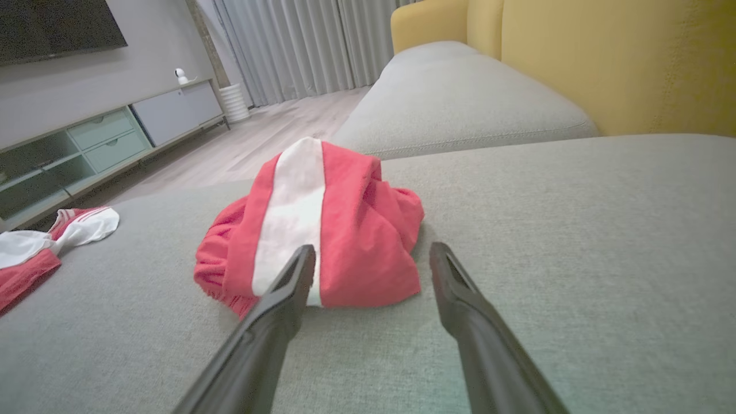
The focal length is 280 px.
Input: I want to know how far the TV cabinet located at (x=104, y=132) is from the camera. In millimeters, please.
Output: Maybe 1735 mm.
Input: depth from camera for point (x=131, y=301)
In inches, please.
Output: Close to 9.8 in.
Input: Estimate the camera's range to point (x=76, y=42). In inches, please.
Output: That's 69.5 in.
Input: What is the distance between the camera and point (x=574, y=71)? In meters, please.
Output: Estimated at 0.617 m.
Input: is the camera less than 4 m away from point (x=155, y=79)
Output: yep
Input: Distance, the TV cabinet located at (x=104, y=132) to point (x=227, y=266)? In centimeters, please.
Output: Somewhere around 233.1 cm.
